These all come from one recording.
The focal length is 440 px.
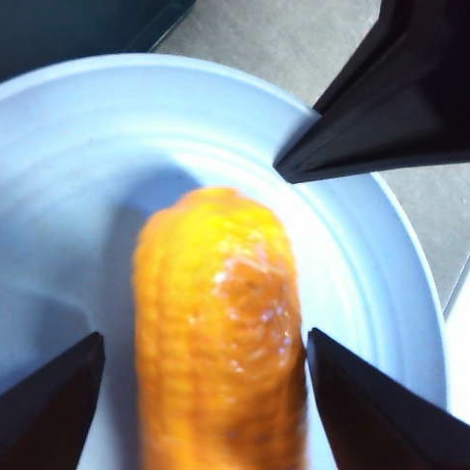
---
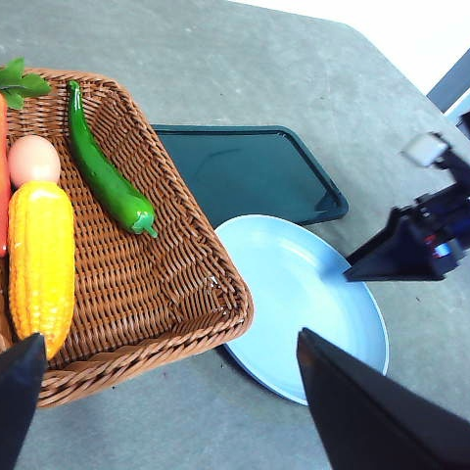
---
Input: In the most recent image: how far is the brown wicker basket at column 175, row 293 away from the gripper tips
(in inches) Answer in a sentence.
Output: The distance from the fingertips to the brown wicker basket at column 175, row 293 is 10.0 in.
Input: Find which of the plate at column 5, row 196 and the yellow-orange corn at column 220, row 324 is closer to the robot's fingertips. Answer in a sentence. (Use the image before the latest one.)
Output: Comparing the plate at column 5, row 196 with the yellow-orange corn at column 220, row 324, the fingertips are nearer to the yellow-orange corn.
